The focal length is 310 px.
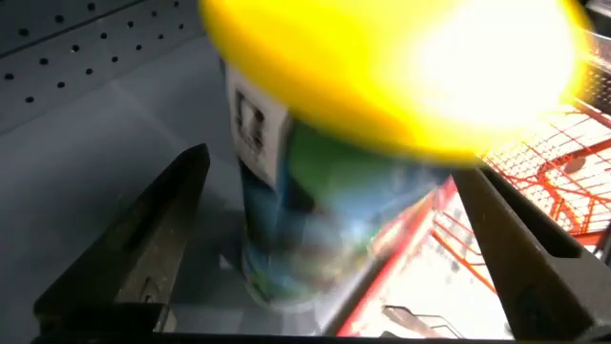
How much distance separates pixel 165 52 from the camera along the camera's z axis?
0.322 metres

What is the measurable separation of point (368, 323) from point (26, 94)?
1.055 ft

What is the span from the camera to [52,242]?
0.694 ft

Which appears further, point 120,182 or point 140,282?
point 120,182

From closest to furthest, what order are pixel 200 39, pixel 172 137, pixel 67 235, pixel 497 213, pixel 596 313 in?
pixel 596 313 < pixel 497 213 < pixel 67 235 < pixel 172 137 < pixel 200 39

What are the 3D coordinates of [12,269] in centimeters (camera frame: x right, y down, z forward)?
(-19.1, 6.1, 20.0)

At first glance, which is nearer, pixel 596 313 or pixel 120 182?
pixel 596 313

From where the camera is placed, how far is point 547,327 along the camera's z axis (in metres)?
0.076

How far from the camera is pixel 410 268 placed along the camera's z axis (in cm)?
26.7

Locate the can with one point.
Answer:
[315, 210]

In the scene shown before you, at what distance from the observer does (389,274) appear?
24.8 centimetres

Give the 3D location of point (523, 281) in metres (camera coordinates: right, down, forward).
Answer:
(0.059, 0.029, 0.085)

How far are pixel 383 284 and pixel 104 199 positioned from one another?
0.222 meters

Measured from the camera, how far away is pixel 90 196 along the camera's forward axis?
0.231 metres

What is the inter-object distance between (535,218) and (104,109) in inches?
12.30

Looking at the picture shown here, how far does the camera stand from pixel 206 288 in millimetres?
214

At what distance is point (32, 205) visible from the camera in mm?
221

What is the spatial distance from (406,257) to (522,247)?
0.186m
